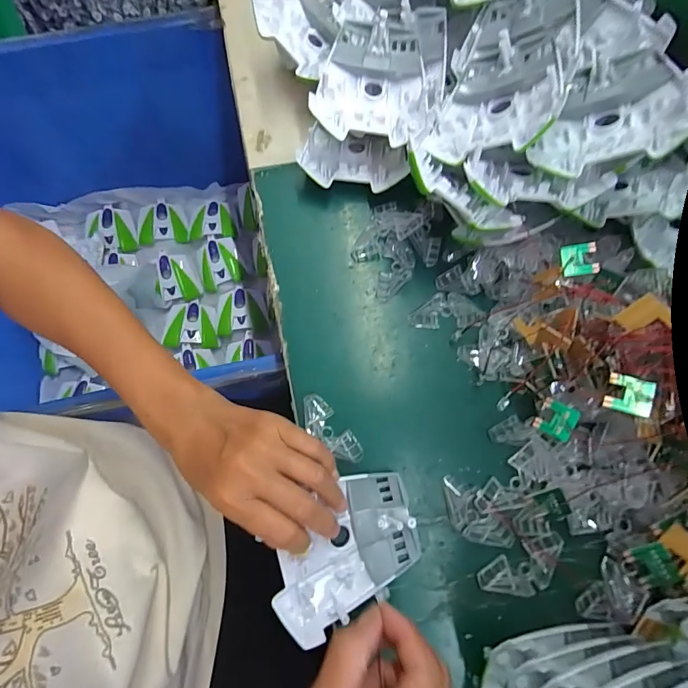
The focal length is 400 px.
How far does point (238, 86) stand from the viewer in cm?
41.8

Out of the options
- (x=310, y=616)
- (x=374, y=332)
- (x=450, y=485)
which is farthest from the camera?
(x=374, y=332)

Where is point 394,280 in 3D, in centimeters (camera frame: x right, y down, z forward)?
(4.6, -5.8, 36.0)

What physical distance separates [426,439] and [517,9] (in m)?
0.37

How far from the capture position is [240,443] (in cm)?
25.9

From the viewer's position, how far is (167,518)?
361mm

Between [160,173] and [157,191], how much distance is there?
2.01 inches

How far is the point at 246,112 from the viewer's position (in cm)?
40.5

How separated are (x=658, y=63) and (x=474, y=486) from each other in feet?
1.11

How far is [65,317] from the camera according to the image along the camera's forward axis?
0.30 m

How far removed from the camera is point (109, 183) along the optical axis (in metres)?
0.73

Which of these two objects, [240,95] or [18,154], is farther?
[18,154]

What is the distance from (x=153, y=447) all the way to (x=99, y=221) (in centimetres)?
57.9

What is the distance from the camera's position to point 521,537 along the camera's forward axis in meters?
0.30

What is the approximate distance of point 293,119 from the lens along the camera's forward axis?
0.39m

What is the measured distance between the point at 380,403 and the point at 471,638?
0.18m

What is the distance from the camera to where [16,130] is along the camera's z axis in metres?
0.60

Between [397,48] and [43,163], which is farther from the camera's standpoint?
[43,163]

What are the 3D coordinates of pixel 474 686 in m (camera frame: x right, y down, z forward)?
(0.098, 0.256, 0.297)

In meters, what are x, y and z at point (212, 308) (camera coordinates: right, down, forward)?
(-0.250, -0.068, 0.756)

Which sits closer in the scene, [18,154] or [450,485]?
[450,485]

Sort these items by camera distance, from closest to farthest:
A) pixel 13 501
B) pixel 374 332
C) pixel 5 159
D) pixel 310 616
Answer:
pixel 13 501 → pixel 310 616 → pixel 374 332 → pixel 5 159

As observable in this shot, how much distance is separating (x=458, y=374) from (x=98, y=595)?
32.0 centimetres
